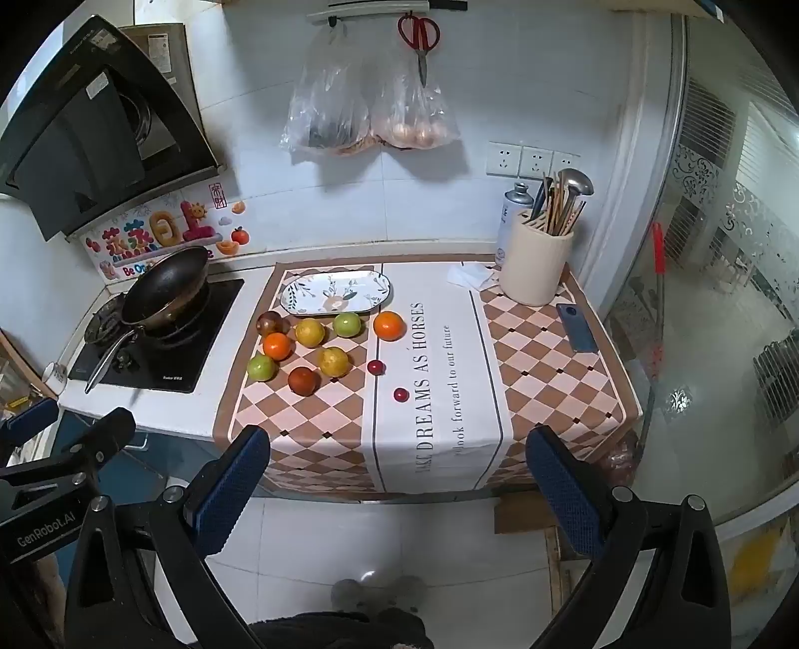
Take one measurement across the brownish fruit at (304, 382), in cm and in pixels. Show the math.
True size ≈ 5.8 cm
Endpoints: (289, 374), (316, 388)
Size in pixels = sqrt((316 - 289)^2 + (388 - 374)^2) = 30 px
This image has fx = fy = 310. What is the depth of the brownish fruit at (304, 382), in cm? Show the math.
Distance from the camera = focal length * true size / size in pixels = 310 * 5.8 / 30 = 59.9 cm
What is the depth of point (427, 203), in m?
0.761
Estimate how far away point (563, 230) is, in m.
0.589
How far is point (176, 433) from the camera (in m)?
0.533
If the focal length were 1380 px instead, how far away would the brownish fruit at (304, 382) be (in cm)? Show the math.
Distance from the camera = focal length * true size / size in pixels = 1380 * 5.8 / 30 = 266.8 cm
